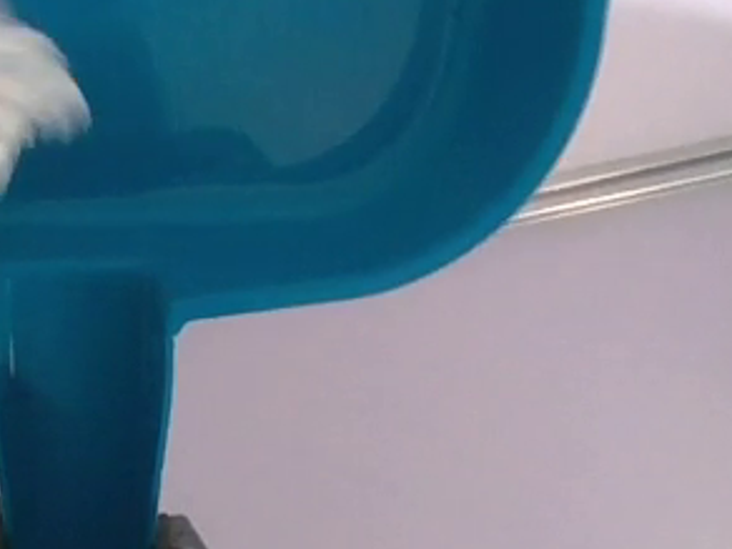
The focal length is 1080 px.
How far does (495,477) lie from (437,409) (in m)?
0.073

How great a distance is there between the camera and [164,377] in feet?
0.398

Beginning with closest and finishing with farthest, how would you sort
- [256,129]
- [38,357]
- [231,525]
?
[38,357], [256,129], [231,525]

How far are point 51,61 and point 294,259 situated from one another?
0.126 feet

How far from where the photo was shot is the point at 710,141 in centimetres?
103.5

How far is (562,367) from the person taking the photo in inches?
38.01

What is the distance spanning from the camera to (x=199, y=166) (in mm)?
138

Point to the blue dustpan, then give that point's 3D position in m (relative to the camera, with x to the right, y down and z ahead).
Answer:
(214, 23), at (-0.019, -0.031, 0.136)

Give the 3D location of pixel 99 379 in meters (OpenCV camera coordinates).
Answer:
(-0.030, 0.012, 0.120)

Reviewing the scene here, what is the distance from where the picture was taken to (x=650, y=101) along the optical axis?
3.317 ft

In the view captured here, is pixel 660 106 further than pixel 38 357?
Yes

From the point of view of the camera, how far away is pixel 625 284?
98.5 cm

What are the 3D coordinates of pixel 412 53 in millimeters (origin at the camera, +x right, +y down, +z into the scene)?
(5, -27, 142)

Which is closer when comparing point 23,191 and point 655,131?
point 23,191

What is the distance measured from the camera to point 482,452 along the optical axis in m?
0.945

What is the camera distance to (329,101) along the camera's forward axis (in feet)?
0.461

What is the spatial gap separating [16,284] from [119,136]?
0.089ft

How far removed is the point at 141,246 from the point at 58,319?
0.014 m
